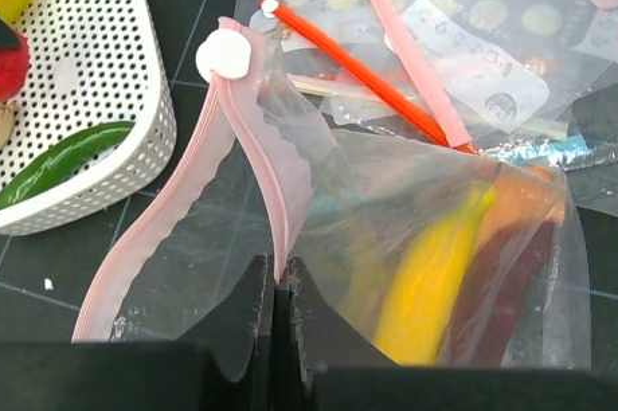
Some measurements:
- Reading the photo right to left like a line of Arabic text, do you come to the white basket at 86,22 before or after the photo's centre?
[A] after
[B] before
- A
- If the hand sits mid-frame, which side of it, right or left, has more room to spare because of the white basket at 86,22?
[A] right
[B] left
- A
